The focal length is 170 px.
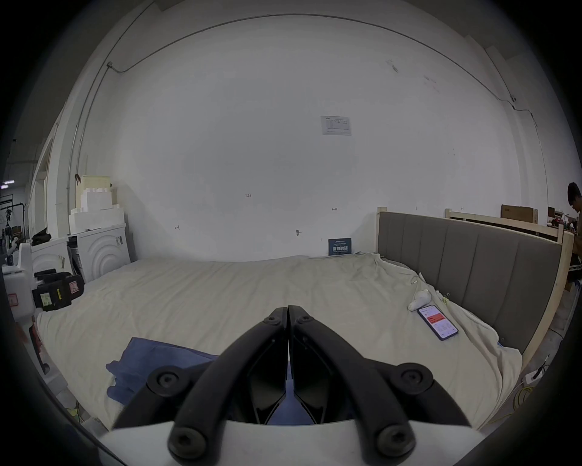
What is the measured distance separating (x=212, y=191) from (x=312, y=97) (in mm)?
1050

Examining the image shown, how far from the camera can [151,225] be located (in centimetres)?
121.1

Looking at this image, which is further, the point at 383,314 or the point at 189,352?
the point at 383,314

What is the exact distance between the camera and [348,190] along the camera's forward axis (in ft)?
3.833

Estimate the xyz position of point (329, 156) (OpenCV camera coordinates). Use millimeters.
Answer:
(270, -544, 1130)

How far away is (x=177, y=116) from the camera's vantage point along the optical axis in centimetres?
105.5

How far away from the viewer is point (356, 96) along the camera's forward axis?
3.387 feet

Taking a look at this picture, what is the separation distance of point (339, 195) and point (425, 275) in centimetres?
77.3

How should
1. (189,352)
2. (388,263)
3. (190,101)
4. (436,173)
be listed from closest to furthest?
(189,352) → (388,263) → (190,101) → (436,173)

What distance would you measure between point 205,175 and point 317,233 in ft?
3.093

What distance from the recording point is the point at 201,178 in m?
1.154

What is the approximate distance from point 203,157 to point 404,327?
59.71 inches

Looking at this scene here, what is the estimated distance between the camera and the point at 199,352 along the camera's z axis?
353mm

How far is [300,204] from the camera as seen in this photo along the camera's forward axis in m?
1.186

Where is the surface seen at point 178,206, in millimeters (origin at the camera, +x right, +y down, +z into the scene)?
(-908, -217, 1187)

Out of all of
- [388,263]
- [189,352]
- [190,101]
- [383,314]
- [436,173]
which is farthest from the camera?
[436,173]

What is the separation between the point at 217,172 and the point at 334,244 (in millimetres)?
1012

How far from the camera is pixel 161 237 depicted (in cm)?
122.7

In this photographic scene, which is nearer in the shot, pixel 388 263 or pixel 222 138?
pixel 388 263

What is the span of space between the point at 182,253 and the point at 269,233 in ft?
2.526

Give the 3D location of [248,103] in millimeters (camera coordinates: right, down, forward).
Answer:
(-329, -992, 1056)

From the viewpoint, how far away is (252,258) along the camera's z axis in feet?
4.085

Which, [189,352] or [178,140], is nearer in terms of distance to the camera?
[189,352]
